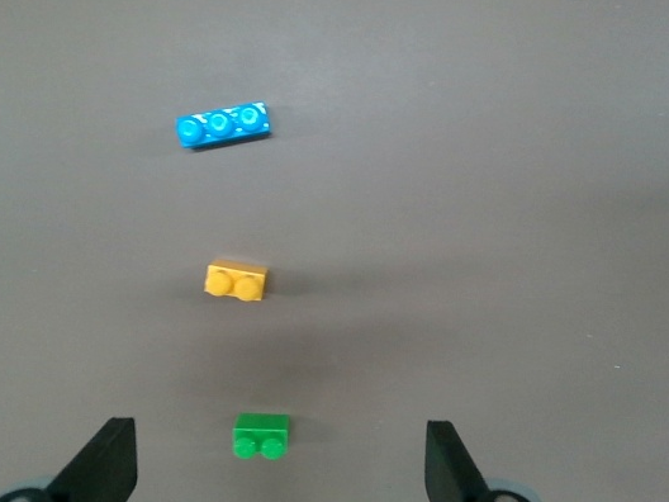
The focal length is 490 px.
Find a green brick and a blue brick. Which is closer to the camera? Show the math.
Green brick: pixel (261, 432), depth ≈ 57.9 cm
Blue brick: pixel (222, 126), depth ≈ 51.0 cm
Compare the depths: 51.0 < 57.9
Closer: blue brick
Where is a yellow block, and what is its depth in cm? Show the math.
Location: (229, 278)
Edge pixels: (207, 275), (264, 285)
Size in pixels = √((264 − 207)² + (285 − 275)²) = 58 px
Actual size ≈ 6.2 cm
Distance = focal length × actual size / size in pixels = 490 × 6.2 / 58 = 52.4 cm
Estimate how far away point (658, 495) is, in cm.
64.3
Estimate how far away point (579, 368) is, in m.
0.612
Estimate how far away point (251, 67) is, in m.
0.543
